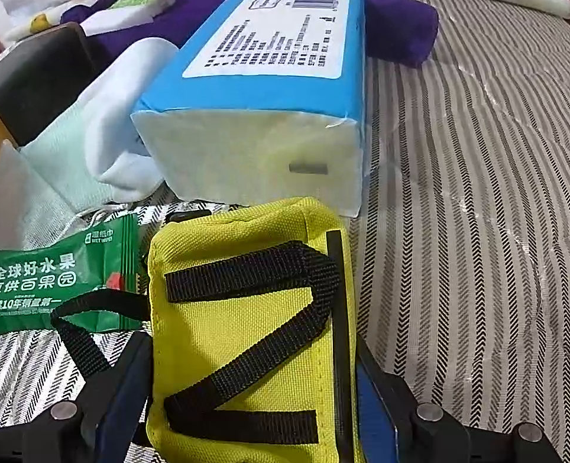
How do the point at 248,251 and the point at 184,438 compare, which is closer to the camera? The point at 184,438
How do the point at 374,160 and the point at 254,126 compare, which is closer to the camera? The point at 254,126
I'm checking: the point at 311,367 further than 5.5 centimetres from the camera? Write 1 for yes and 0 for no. 1
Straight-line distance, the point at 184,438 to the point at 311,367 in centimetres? 4.4 centimetres
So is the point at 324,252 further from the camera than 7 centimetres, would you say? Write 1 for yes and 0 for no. 1
